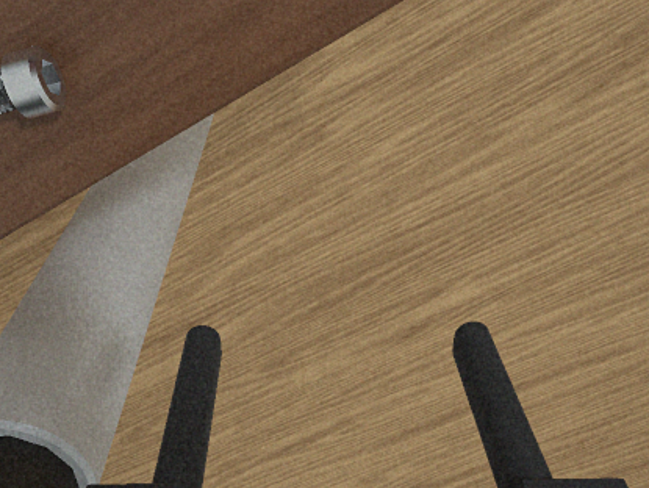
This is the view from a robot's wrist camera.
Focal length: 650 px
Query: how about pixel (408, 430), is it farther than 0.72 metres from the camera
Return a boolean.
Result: True
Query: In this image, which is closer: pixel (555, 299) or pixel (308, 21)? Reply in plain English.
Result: Pixel (308, 21) is in front.
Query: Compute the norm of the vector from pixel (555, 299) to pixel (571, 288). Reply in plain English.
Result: About 0.04 metres.
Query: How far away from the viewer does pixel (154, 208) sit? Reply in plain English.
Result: That's 0.55 metres.
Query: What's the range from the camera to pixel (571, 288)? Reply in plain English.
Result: I'd say 1.40 metres.
